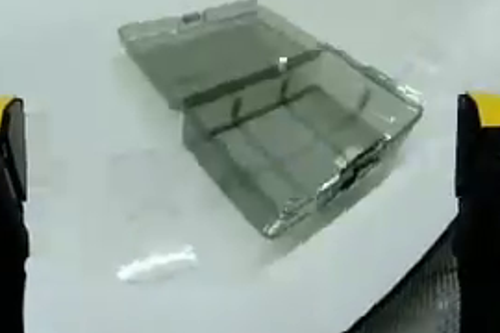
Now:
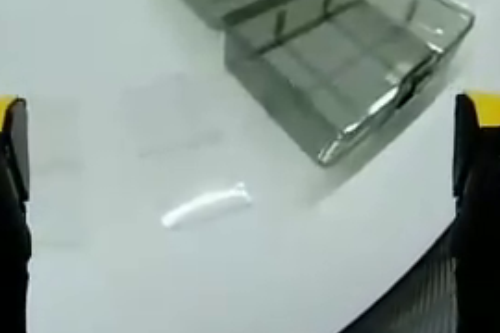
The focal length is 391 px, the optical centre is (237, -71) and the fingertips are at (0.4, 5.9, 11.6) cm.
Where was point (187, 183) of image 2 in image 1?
[144, 244]
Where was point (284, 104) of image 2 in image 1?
[233, 183]
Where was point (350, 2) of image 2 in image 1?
[306, 89]
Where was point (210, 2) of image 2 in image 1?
[174, 84]
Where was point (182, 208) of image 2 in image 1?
[137, 265]
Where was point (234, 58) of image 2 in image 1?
[192, 138]
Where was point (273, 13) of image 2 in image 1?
[230, 98]
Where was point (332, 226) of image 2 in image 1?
[276, 290]
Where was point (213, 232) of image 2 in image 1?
[166, 289]
